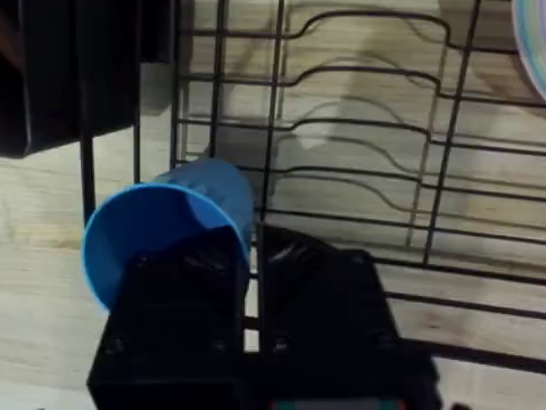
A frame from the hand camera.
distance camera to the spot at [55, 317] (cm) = 34
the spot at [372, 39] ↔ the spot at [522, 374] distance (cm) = 26
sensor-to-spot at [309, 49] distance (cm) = 27
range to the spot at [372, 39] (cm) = 26
